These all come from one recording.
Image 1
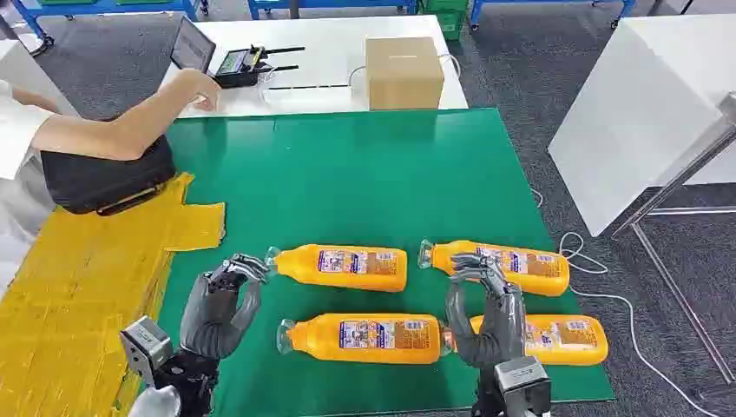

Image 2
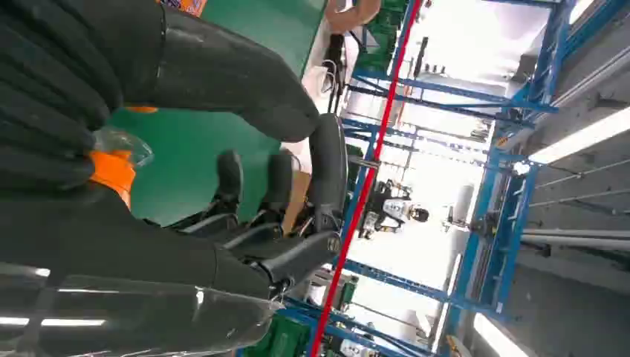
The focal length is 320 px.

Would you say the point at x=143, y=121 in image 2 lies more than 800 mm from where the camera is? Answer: No.
